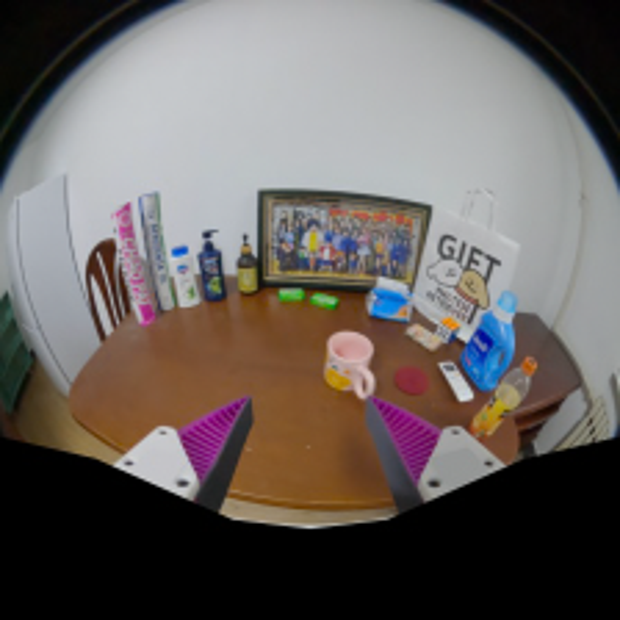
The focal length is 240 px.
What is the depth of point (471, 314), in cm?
60.6
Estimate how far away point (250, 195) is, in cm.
78.3
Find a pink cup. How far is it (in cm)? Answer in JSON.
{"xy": [350, 352], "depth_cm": 54.9}
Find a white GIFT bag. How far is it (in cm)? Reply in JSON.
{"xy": [466, 267], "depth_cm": 58.7}
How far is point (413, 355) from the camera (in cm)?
60.4
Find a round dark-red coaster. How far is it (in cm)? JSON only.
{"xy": [411, 380], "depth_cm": 52.8}
